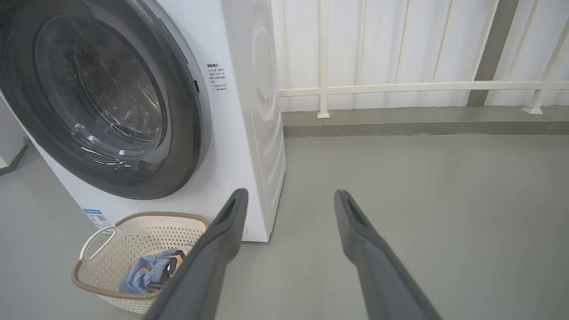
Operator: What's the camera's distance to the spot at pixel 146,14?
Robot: 31.5 centimetres
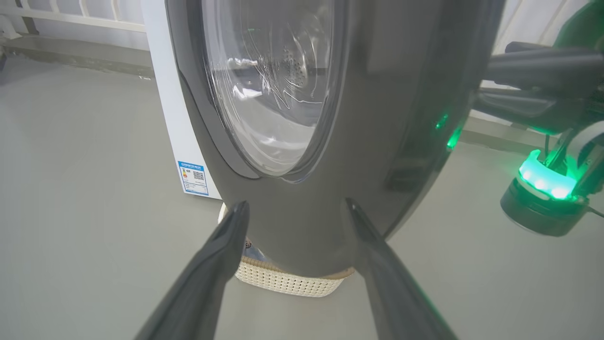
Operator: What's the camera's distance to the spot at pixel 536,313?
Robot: 51.7 centimetres
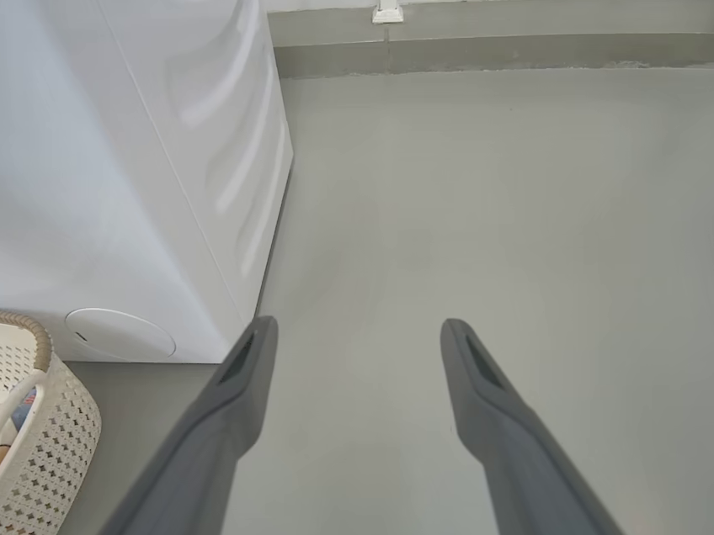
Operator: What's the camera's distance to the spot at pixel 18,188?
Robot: 25.7 centimetres
